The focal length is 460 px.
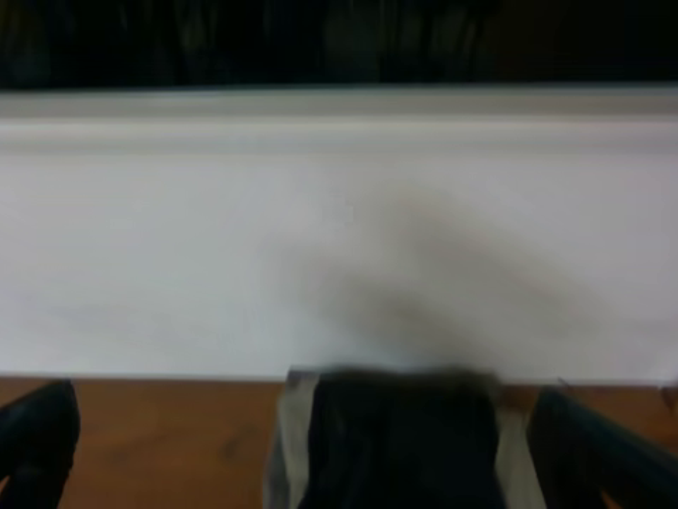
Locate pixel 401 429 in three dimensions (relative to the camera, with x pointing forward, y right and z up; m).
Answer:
(0.461, 0.062, -0.173)

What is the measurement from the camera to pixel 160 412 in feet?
1.868

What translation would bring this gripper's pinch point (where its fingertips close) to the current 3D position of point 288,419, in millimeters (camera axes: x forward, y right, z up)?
(394, -47, -142)

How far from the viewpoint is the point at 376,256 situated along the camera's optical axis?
0.440 m

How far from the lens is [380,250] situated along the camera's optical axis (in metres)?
0.436

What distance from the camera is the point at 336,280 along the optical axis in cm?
46.4

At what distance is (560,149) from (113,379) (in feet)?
1.920

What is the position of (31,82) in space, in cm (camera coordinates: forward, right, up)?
(38.4, -27.3, 15.3)

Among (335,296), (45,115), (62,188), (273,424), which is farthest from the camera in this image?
(273,424)

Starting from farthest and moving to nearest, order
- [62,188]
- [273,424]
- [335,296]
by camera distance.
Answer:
[273,424], [335,296], [62,188]

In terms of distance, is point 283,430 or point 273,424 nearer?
point 283,430

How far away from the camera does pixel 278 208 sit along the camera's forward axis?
398 millimetres

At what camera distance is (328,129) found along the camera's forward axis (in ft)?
1.153

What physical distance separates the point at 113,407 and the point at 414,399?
0.381 metres

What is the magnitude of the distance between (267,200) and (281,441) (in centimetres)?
26.6

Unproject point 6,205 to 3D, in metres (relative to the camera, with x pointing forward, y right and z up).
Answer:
(0.389, -0.300, 0.044)

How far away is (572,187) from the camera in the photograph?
38.9cm

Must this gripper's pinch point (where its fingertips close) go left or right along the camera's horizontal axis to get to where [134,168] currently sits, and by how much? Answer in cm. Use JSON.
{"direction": "left", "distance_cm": 16.2}

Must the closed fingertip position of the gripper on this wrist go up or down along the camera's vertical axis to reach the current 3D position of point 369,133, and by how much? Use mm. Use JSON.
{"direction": "up", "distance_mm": 128}

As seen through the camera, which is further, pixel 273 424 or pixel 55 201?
pixel 273 424

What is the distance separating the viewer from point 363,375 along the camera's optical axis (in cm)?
59.9

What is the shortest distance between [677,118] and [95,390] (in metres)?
0.682

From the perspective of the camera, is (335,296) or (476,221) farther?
(335,296)

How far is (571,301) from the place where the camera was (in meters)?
0.491

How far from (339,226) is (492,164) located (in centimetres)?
13.6

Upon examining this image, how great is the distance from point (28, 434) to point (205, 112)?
0.320 meters

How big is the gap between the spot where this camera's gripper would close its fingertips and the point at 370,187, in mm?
306
